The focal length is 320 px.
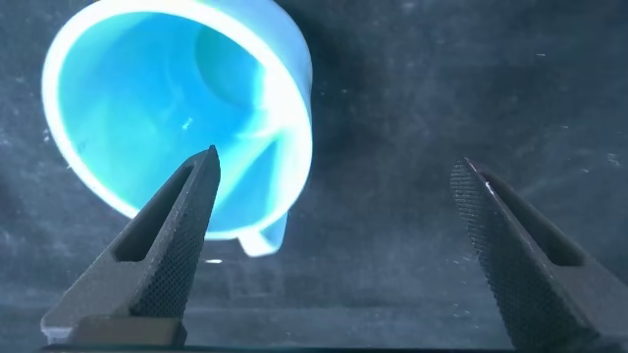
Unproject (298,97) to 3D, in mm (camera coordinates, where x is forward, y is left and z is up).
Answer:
(89, 4, 23)

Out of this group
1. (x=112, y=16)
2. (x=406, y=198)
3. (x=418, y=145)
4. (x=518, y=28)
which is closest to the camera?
(x=112, y=16)

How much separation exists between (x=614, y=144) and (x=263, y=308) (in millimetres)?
294

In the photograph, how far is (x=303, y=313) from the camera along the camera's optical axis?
1.012 ft

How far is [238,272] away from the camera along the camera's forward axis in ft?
0.901

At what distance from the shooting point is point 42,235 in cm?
25.6

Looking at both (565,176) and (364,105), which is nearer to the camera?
(364,105)

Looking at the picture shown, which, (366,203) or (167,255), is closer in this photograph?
(167,255)

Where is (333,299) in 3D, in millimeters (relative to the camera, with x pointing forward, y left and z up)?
(294, -20, -110)

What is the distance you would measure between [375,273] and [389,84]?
161 mm

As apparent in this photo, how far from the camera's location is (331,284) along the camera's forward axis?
28.1 cm

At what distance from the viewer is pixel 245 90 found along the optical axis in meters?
0.179

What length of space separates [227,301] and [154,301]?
0.245 metres

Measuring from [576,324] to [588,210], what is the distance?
8.24 inches

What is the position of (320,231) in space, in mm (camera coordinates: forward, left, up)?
(243, -7, -40)

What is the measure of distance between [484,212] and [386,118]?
9.9cm

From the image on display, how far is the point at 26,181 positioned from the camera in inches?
8.81

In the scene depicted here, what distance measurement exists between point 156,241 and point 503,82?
0.184 m

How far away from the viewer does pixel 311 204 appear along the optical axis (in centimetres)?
22.8

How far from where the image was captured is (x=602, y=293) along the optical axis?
69 mm

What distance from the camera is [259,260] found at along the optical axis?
26.5 centimetres

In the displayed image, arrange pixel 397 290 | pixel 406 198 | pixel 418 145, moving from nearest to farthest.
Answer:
pixel 418 145, pixel 406 198, pixel 397 290

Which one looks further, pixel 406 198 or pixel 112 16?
pixel 406 198
